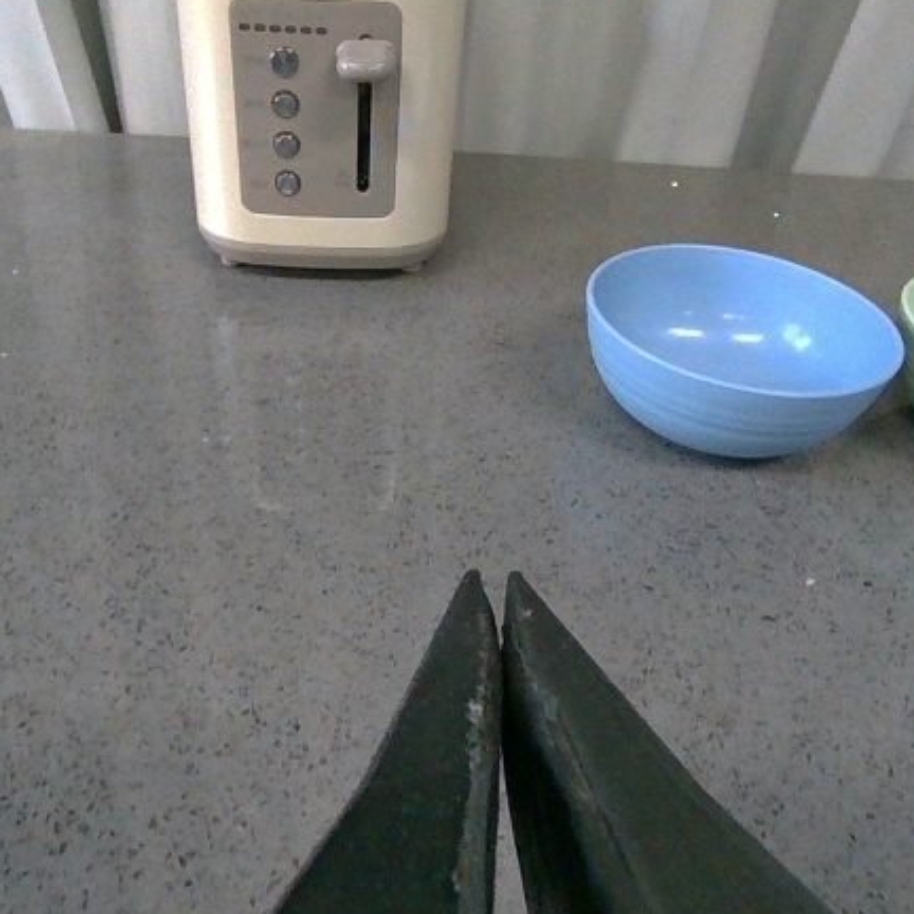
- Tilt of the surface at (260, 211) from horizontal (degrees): 90°
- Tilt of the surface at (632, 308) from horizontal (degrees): 65°
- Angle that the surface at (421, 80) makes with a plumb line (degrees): 0°
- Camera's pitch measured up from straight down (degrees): 53°
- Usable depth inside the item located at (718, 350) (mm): 45 millimetres
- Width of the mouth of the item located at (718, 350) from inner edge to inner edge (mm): 126 millimetres
